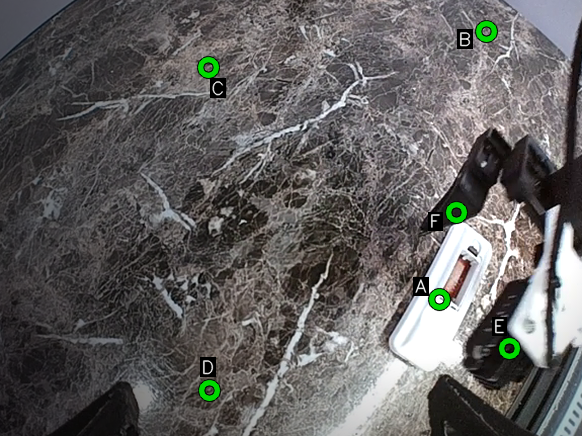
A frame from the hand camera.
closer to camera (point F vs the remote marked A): Point F.
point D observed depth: 241 mm.
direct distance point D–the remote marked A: 198 mm.
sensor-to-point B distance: 405 mm.
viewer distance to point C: 324 mm.
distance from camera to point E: 140 mm.
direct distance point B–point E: 465 mm.
